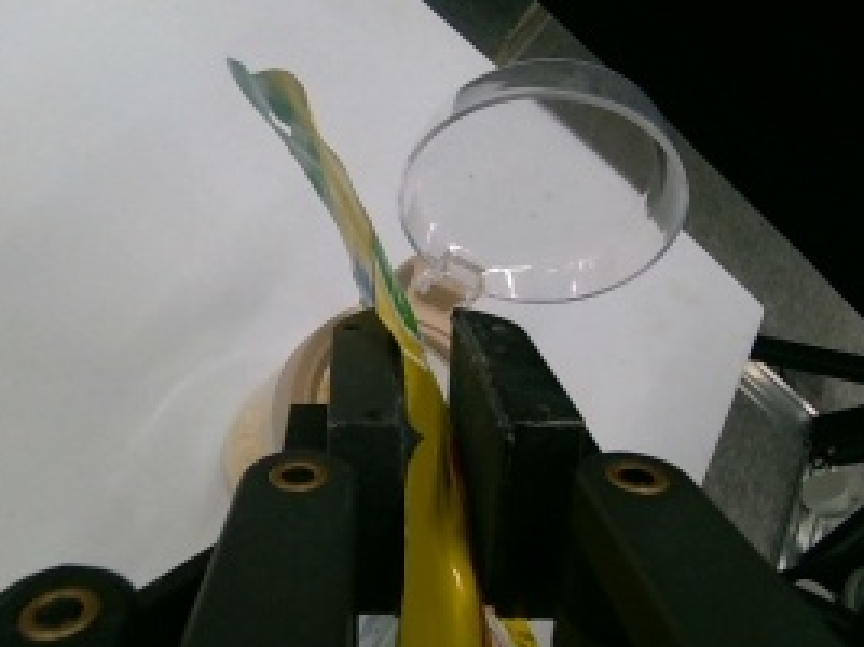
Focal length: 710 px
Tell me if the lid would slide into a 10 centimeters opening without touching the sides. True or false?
True.
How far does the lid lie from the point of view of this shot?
19.9 centimeters.
